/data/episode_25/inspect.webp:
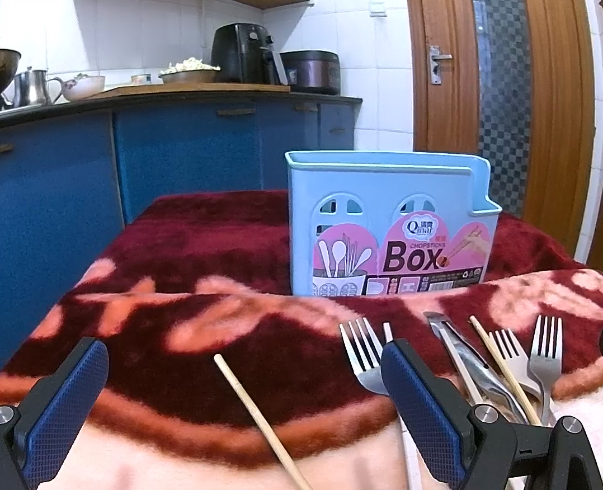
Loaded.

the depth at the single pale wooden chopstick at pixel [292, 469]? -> 12.9 cm
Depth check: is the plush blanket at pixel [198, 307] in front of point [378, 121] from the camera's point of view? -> yes
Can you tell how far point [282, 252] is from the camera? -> 35.1 cm
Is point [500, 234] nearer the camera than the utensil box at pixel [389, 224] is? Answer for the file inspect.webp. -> no
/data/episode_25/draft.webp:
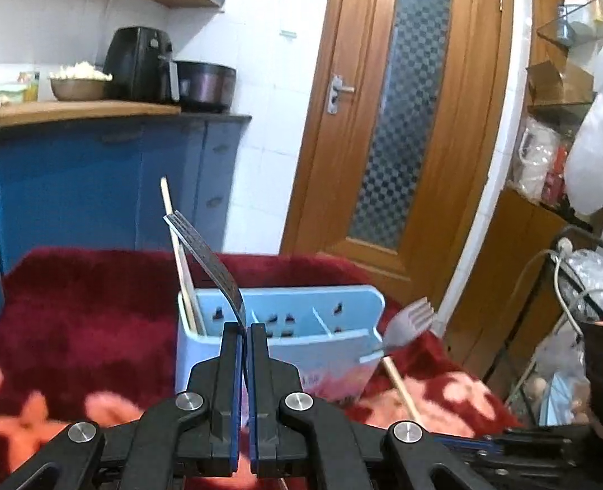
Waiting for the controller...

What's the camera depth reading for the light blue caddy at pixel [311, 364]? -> 26.3 cm
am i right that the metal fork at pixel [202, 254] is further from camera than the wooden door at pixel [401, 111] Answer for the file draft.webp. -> no
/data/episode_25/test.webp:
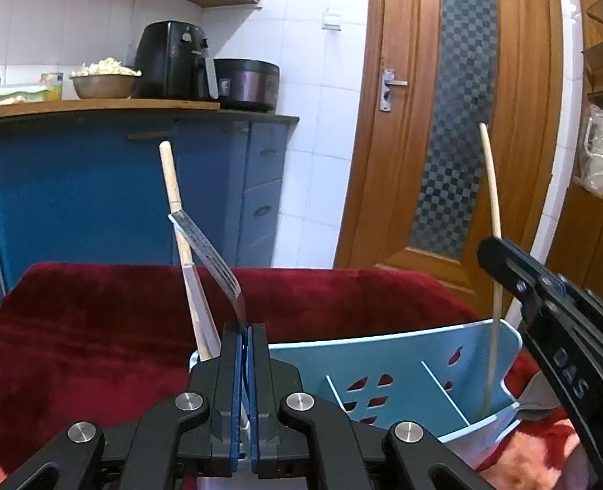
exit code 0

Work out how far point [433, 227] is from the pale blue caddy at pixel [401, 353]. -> 134.2 cm
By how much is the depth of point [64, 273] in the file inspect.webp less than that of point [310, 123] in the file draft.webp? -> 96.0 cm
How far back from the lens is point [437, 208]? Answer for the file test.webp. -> 137.9 cm
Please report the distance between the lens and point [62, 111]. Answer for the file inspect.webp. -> 44.9 cm
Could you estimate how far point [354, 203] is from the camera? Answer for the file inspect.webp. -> 25.1 cm
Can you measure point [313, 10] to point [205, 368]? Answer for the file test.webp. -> 155.4 cm
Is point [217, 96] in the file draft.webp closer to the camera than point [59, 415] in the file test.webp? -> no
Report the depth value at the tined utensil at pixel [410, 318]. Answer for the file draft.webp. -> 29.6 cm
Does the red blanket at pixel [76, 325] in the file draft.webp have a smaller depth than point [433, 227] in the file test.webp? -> yes
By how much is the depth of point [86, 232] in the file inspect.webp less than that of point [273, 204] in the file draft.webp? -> 109.3 cm
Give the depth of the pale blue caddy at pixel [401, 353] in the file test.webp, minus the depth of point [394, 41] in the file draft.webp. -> -112.7 cm
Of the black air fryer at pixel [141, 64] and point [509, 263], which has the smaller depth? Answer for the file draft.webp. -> the black air fryer at pixel [141, 64]
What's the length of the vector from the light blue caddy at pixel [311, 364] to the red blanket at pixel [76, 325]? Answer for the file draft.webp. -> 26.1 cm
